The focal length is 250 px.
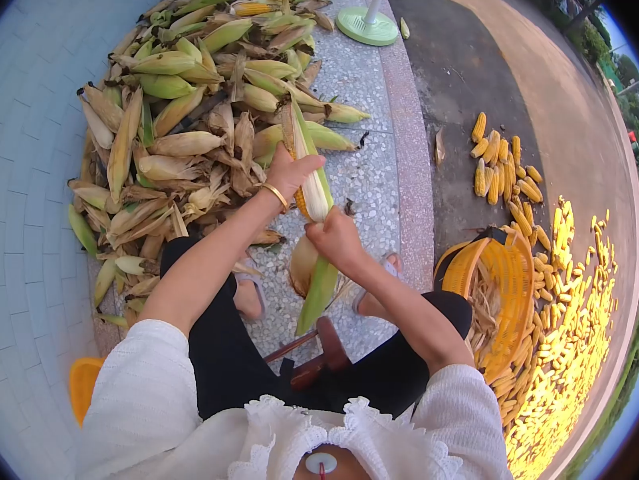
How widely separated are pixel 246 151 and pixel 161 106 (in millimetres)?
313

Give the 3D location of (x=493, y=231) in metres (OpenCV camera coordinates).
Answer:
(0.631, -0.029, 0.727)

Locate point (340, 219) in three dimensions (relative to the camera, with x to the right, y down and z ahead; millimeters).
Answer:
(34, -32, 388)

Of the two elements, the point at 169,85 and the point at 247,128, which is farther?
the point at 247,128

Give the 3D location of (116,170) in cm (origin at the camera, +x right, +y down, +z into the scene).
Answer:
(-51.1, -17.7, 44.8)

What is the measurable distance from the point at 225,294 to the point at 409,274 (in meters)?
0.686

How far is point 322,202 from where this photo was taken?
0.386m

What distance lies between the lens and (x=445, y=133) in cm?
107.6

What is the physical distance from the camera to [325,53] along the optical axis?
0.858m

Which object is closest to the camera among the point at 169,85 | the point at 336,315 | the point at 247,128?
the point at 169,85

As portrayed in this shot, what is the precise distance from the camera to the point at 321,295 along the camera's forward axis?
0.425 meters

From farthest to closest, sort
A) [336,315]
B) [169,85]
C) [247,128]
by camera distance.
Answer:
[336,315]
[247,128]
[169,85]

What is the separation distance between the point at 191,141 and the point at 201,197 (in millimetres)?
158

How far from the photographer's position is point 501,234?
0.726 m

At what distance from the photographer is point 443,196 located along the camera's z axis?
1.051m

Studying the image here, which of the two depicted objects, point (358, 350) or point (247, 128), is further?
point (358, 350)

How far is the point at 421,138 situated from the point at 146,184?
0.978 m

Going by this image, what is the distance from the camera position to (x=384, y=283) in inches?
13.87

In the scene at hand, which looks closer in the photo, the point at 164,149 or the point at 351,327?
the point at 164,149

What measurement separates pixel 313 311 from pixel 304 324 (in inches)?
1.25

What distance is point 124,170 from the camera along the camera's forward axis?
0.467m

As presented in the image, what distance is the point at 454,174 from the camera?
1031 millimetres

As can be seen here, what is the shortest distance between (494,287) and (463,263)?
15.77 inches
